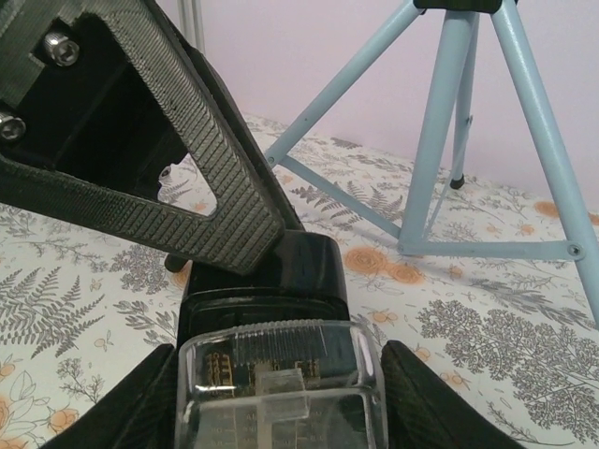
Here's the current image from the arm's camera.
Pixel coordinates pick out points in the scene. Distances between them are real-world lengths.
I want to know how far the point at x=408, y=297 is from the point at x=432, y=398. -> The direct distance between the point at x=408, y=297 and the point at x=432, y=398 works out to 31.8 centimetres.
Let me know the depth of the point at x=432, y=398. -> Relative to the camera, the point at x=432, y=398 sits at a depth of 6.6 centimetres.
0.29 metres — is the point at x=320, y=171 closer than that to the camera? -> No.
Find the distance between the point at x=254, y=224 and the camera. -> The point at x=254, y=224 has a depth from the camera of 8.9 centimetres.
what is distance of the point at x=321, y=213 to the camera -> In this image, the depth of the point at x=321, y=213 is roughly 48.6 centimetres.
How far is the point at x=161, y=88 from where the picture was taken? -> From the viewpoint of this photo, the point at x=161, y=88 is 8.6 centimetres away.
